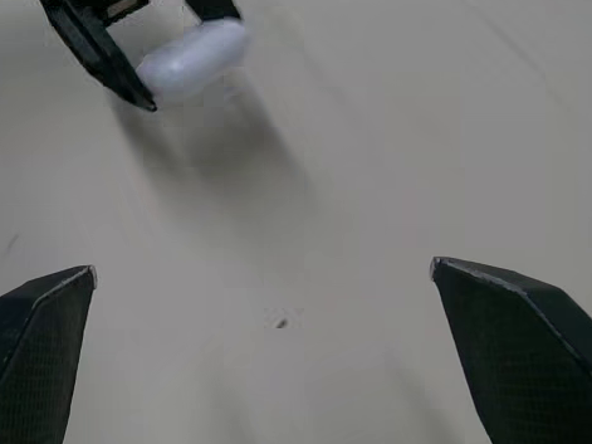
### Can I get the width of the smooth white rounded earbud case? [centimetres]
2.5 cm.

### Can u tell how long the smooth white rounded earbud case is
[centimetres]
5.6 cm.

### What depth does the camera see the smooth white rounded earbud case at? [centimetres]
22.5 cm.

